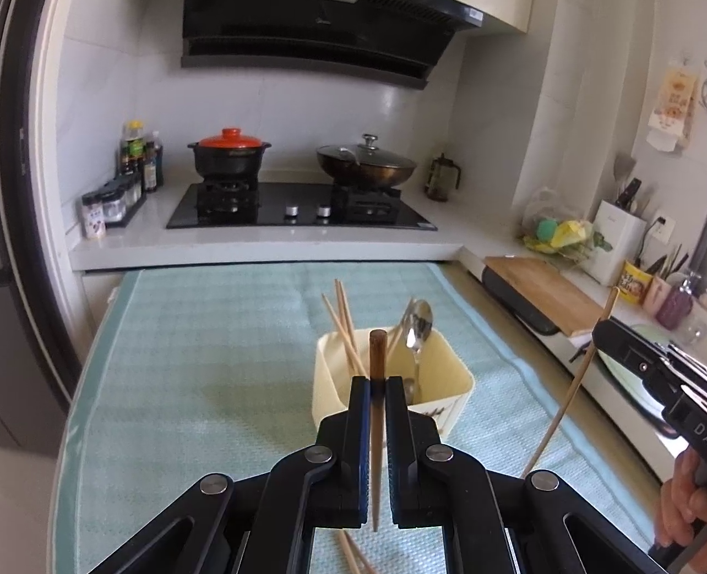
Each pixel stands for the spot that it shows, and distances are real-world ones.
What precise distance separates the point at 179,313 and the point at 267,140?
0.819m

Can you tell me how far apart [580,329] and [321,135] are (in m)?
1.072

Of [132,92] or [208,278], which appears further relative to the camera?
[132,92]

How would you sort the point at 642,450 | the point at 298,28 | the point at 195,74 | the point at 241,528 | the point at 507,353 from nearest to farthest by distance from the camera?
the point at 241,528 < the point at 642,450 < the point at 507,353 < the point at 298,28 < the point at 195,74

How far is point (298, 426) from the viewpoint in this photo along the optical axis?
416 millimetres

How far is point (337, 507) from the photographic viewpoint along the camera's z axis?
66mm

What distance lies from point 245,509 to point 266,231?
0.774 metres

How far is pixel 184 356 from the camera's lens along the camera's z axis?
0.487m

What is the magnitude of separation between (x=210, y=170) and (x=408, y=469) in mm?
960

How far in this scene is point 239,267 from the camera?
28.85 inches

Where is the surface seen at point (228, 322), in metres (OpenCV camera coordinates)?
(-0.224, 0.061, 0.576)

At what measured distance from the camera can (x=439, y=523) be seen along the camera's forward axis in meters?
0.065

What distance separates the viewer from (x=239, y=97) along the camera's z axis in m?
1.024

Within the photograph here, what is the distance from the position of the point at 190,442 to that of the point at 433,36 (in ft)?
4.152

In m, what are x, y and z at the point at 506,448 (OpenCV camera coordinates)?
(0.219, 0.233, 0.414)

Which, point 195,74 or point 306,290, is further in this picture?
point 195,74

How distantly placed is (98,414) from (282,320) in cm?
36.4

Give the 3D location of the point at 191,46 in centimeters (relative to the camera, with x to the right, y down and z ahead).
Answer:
(-53.0, -77.0, 79.4)

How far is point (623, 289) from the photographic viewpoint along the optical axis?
804 mm

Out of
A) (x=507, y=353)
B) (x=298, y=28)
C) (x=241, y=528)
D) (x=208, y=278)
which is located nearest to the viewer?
(x=241, y=528)

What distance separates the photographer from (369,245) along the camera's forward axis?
82.4cm

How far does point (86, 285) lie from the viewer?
2.127ft

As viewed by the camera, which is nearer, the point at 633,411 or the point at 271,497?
the point at 271,497
